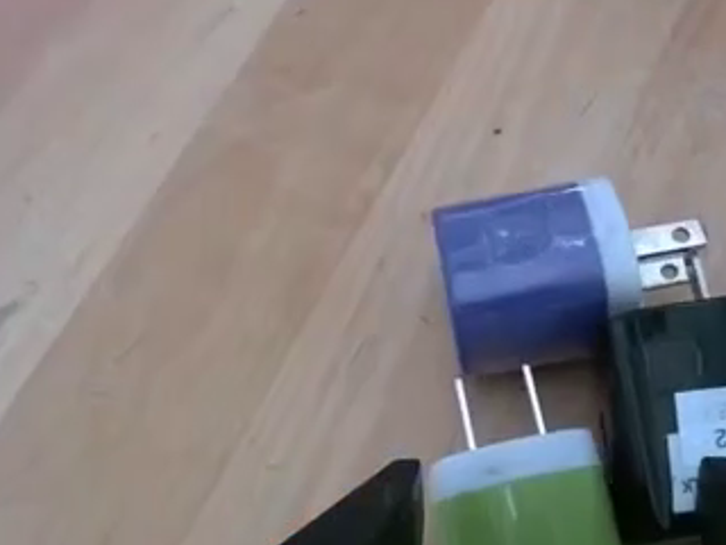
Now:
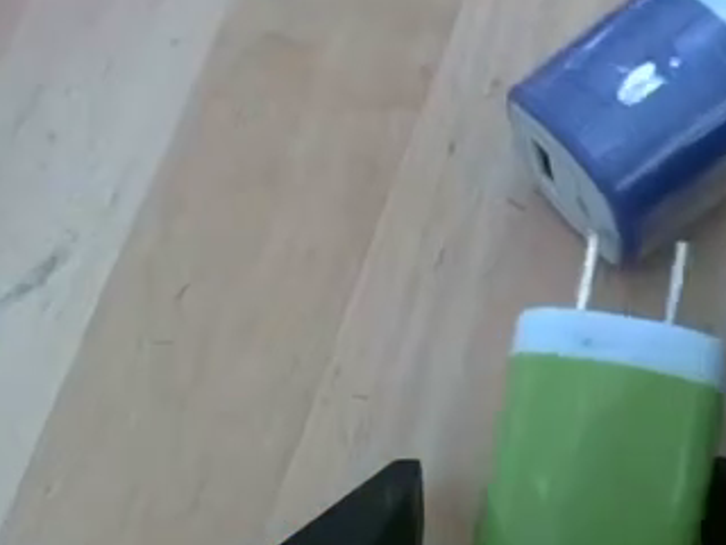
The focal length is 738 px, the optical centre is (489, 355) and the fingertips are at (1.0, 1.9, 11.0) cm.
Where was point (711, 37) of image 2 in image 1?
[580, 244]
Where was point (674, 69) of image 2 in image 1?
[545, 258]
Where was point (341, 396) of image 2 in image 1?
[253, 462]
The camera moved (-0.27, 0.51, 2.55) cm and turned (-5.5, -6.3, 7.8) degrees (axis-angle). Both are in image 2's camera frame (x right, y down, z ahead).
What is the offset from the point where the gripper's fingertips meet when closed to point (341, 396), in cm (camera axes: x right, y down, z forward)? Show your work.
Match in image 1: (253, 462)
Lens distortion: small, but the point shifts too little to triangulate reliably
Depth ~ 12.4 cm
Right of the camera = (x - centre x) * depth / focal length = (341 - 489) * 12.4 / 738 = -2.5 cm
Down from the camera = (y - centre y) * depth / focal length = (396 - 355) * 12.4 / 738 = 0.7 cm
From the fingertips = (right, down, depth) - fingertips = (-2.5, 0.7, 12.4) - (1.0, 1.9, 11.0) = (-3.5, -1.2, 1.4) cm
Would the fingertips close on that exact spot? no
